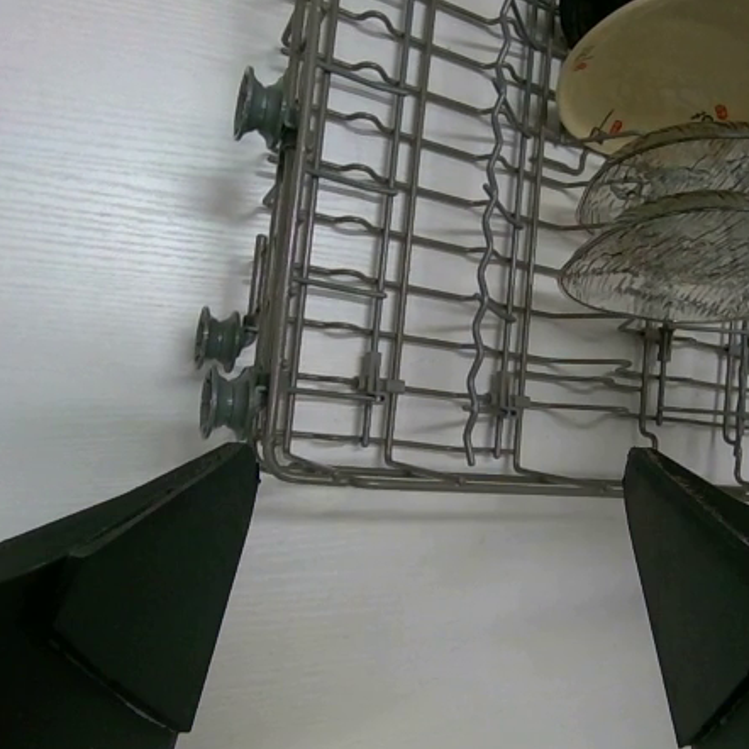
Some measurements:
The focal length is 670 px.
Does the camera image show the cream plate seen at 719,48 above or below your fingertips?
above
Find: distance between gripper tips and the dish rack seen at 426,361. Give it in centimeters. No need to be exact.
around 24cm
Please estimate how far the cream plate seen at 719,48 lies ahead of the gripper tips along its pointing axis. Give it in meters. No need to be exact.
around 0.31m
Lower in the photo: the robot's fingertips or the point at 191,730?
the point at 191,730
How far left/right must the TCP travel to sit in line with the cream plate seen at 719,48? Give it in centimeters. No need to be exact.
15cm right
